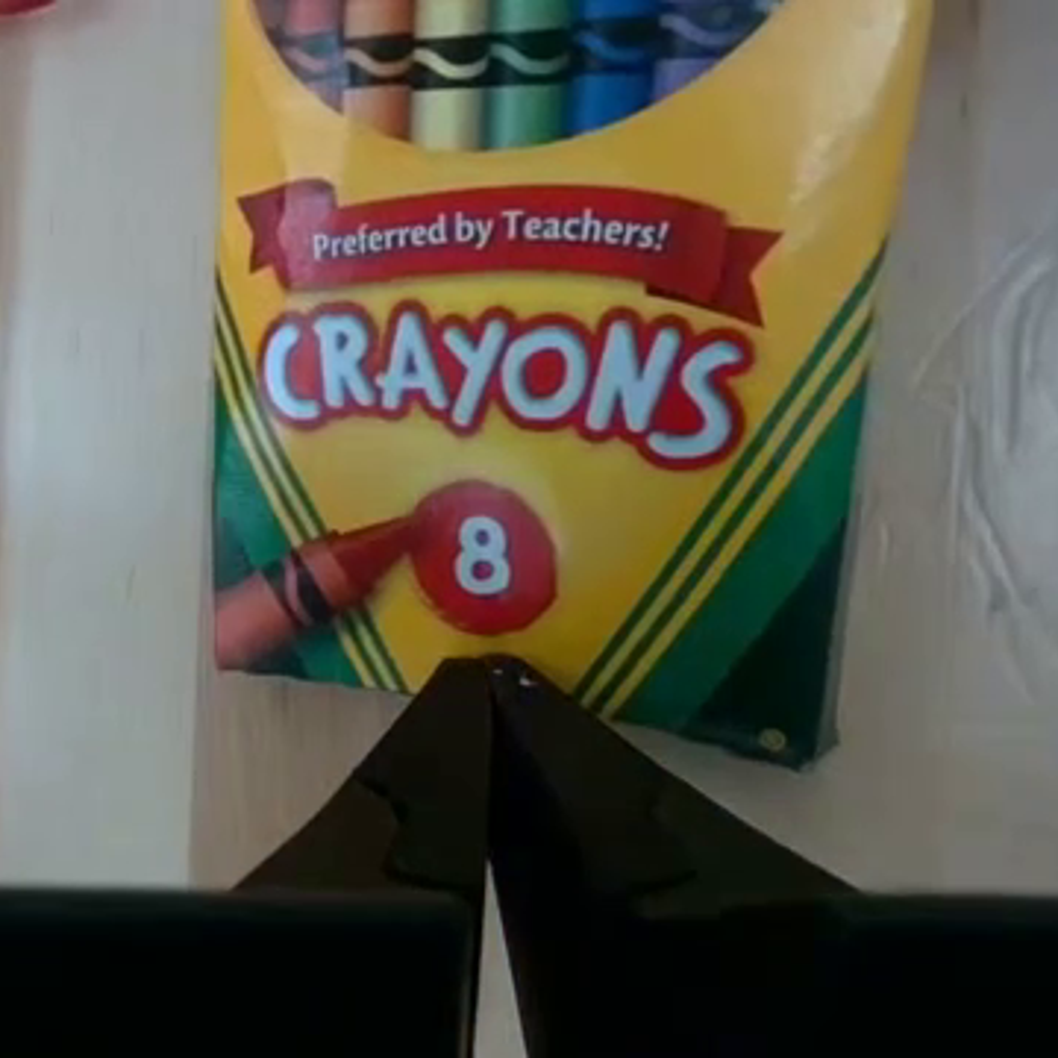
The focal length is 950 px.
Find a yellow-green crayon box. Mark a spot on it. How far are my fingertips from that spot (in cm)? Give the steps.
Where the fingertips would meet: pixel (482, 698), depth ≈ 10.9 cm
Yellow-green crayon box: pixel (556, 189), depth ≈ 9.3 cm
Ahead = object depth − fingertip depth = 9.3 − 10.9 = -1.6 cm
Right of the fingertips ≈ 0.6 cm
Down from the fingertips ≈ -5.2 cm
Total distance = √(ahead² + right² + down²) = √((-1.6)² + 0.6² + (-5.2)²) = 5.5 cm
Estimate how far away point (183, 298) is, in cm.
11.7
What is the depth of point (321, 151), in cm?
10.1
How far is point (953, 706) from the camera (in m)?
0.09
